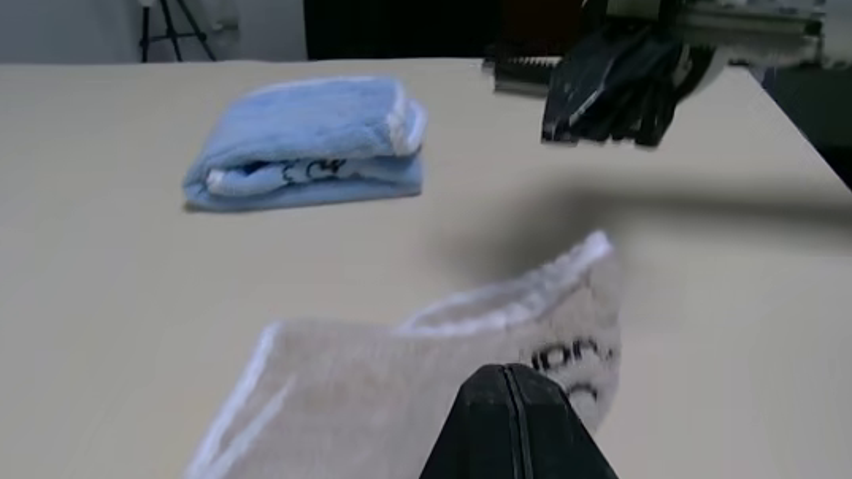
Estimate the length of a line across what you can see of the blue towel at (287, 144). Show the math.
Actual span ≈ 14.6 cm
Opposite edges: (202, 151), (423, 133)
Span in the image = sqrt((423 - 202)^2 + (151 - 133)^2) = 222 px
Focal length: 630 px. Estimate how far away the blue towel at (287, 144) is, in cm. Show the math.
Depth = focal length * actual span / span in the image = 630 * 14.6 / 222 = 41.4 cm
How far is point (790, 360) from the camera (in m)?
0.279
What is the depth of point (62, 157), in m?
0.524
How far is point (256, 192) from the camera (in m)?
0.411
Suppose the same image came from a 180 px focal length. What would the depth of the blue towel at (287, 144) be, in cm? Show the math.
Depth = focal length * actual span / span in the image = 180 * 14.6 / 222 = 11.8 cm
